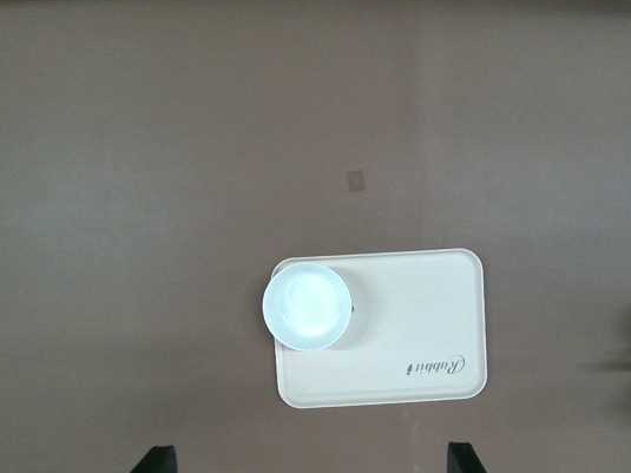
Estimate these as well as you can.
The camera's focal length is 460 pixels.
- the bowl at (x=307, y=304) - width: 120 mm.
- the bowl at (x=307, y=304) z distance from camera: 647 mm.
